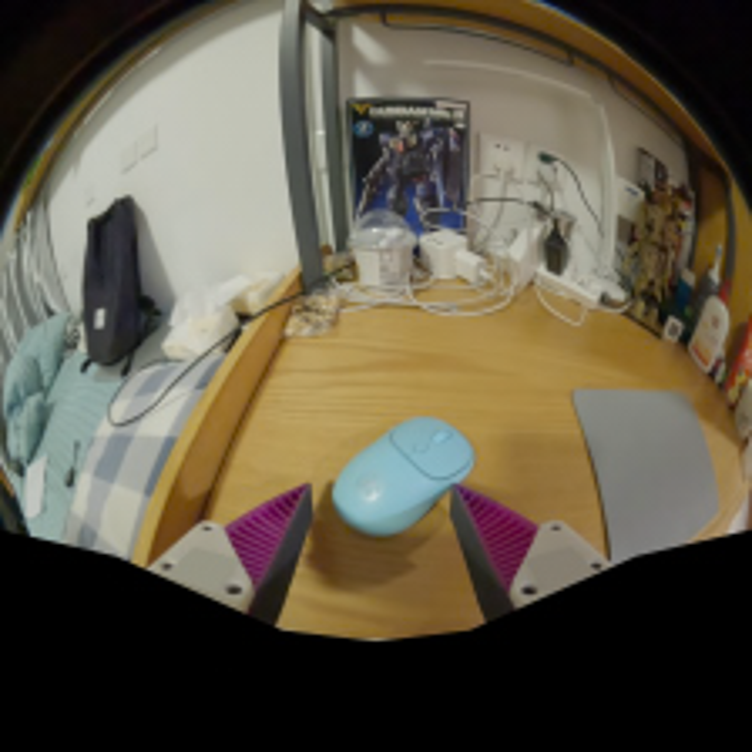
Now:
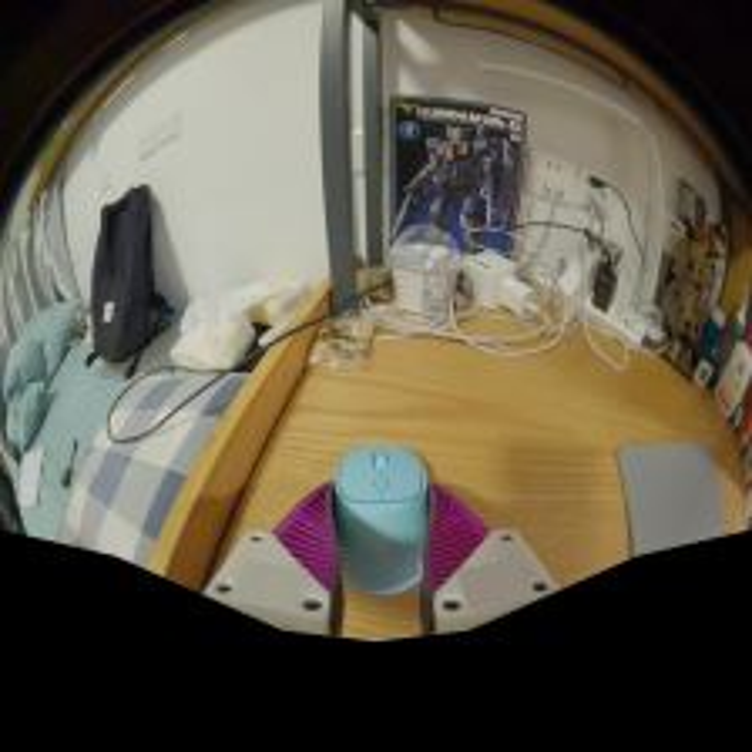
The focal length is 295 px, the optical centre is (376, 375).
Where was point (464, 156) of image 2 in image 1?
[414, 146]
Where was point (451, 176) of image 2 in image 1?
[403, 165]
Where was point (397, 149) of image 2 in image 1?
[354, 146]
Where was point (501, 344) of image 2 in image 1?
[455, 307]
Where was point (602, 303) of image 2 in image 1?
[555, 267]
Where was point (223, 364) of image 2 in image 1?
[210, 347]
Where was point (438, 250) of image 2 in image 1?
[391, 230]
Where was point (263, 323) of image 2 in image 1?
[245, 313]
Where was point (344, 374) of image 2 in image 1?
[315, 341]
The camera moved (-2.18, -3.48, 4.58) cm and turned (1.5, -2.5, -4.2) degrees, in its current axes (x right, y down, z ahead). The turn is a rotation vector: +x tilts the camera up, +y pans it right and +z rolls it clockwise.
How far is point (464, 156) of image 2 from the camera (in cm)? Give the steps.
Same point in image 1: (414, 146)
Lens distortion: too large to triangulate
Estimated depth: about 30.6 cm
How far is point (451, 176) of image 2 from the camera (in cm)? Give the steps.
Same point in image 1: (403, 165)
Lens distortion: too large to triangulate
Estimated depth: about 33.3 cm
